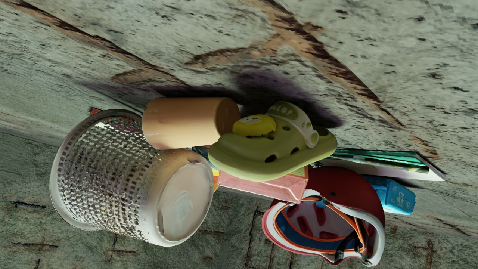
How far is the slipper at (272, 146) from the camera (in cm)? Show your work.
Edge pixels: (219, 169), (320, 127)
Physical size across the line of sight: about 13.4 cm
Apparent size = sqrt((320 - 219)^2 + (169 - 127)^2) = 109 px
Focal length: about 340 px
Depth = focal length * physical size / apparent size = 340 * 13.4 / 109 = 41.8 cm
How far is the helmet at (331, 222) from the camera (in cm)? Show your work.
Edge pixels: (262, 220), (385, 220)
Physical size across the line of sight: about 24.7 cm
Apparent size = 385 - 262 = 123 px
Depth = focal length * physical size / apparent size = 340 * 24.7 / 123 = 68.3 cm
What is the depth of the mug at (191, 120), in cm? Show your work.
Edge pixels: (142, 119), (240, 117)
Physical size across the line of sight: about 13.5 cm
Apparent size = sqrt((240 - 142)^2 + (119 - 117)^2) = 98 px
Depth = focal length * physical size / apparent size = 340 * 13.5 / 98 = 46.8 cm
